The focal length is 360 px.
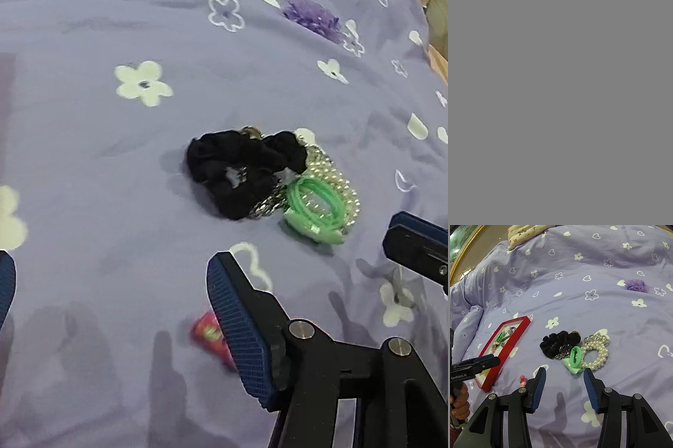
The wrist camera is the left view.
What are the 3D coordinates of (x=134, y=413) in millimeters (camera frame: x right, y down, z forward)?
(-34, 88, 147)

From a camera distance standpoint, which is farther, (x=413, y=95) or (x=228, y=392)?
(x=413, y=95)

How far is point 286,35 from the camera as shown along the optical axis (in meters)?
0.360

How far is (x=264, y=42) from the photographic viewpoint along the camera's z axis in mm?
337

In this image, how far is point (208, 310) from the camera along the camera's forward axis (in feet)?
0.589

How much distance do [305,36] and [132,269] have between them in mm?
336

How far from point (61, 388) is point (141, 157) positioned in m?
0.141

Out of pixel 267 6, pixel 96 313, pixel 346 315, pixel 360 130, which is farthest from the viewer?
pixel 267 6

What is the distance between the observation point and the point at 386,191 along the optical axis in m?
0.328

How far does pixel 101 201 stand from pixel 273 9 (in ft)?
1.183

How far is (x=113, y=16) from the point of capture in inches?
9.91

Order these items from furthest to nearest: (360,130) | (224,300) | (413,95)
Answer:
(413,95) → (360,130) → (224,300)

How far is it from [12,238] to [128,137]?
97 millimetres

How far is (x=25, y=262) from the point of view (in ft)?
0.507

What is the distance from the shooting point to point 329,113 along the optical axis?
0.337 m

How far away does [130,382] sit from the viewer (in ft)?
0.505

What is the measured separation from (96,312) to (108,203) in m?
0.062

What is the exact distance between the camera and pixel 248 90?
0.956 feet

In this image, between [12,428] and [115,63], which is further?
[115,63]

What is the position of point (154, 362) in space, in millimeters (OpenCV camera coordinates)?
(-29, 67, 164)

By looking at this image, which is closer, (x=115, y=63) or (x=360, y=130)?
(x=115, y=63)

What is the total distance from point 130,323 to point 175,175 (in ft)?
0.315

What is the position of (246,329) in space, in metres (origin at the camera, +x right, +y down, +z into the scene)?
(0.007, 0.027, 0.091)
